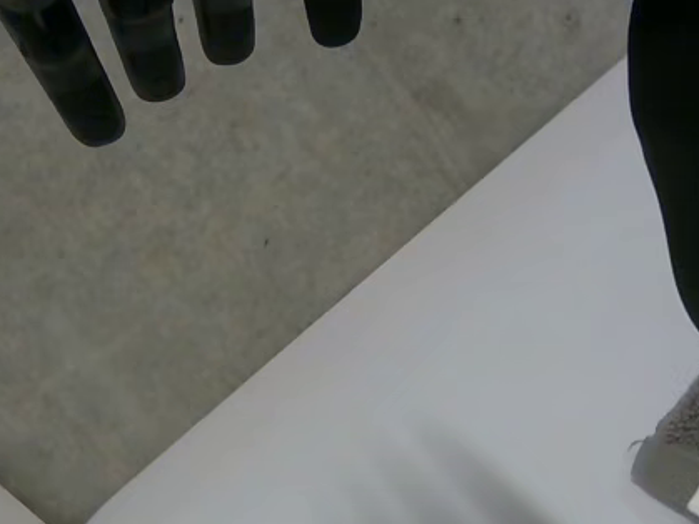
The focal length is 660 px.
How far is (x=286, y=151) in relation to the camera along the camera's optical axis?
0.677 meters

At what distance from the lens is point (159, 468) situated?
651 millimetres

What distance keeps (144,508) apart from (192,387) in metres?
0.136

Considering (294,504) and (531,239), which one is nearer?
(294,504)

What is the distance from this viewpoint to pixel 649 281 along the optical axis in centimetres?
37.2

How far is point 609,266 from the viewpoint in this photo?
41.1 cm

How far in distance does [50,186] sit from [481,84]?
456 mm

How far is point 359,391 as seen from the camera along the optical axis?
1.628ft

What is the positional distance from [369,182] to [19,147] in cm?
34.2

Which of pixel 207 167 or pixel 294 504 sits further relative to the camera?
pixel 207 167

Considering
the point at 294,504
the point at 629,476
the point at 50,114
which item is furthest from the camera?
the point at 50,114

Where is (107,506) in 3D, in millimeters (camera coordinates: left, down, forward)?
(248, 251, 659)

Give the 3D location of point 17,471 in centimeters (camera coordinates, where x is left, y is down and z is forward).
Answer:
(33.5, 21.1, 64.9)

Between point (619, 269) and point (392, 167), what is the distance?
1.139ft

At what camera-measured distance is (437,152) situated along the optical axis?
2.368 feet

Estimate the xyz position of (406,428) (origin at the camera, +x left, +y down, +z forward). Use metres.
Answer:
(-0.036, 0.104, 0.407)

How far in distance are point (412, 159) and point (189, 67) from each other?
0.248 metres

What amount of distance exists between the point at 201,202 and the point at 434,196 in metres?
0.252

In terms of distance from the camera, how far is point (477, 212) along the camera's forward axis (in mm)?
653

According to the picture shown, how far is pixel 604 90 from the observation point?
2.334ft

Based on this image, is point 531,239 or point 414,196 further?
point 414,196

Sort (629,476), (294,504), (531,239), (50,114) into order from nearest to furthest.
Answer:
(629,476) → (294,504) → (531,239) → (50,114)

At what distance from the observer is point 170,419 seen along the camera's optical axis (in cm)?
68.2
